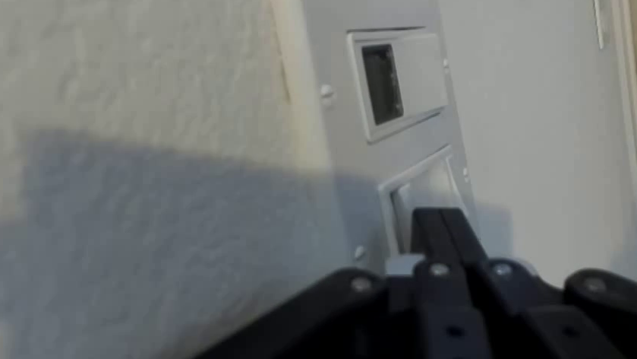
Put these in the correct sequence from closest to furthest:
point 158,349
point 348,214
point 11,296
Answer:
point 11,296
point 158,349
point 348,214

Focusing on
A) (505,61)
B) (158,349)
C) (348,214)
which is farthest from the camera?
(505,61)

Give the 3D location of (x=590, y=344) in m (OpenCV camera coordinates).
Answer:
(0.046, 0.028, 0.092)

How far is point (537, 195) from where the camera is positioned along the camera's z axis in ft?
1.26

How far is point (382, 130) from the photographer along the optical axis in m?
0.17

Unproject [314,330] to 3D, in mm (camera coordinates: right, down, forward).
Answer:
(-1, 28, 104)

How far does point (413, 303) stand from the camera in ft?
0.39

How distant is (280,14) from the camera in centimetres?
14.0

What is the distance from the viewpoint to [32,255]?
0.09m

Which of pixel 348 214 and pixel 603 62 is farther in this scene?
pixel 603 62

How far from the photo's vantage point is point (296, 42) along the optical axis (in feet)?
0.46

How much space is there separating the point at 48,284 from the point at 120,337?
0.02m

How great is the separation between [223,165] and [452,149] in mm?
125

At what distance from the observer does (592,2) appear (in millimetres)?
736

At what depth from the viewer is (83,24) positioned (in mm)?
97

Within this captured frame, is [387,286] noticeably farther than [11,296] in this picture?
Yes

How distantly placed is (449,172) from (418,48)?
0.164 ft

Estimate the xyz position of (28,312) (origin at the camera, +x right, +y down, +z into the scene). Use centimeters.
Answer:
(-4.4, 2.0, 8.6)

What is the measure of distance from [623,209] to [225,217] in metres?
0.96

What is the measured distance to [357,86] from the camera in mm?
161

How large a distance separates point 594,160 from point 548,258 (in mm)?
302

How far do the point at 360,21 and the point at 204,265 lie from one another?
90mm

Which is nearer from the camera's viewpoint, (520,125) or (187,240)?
(187,240)
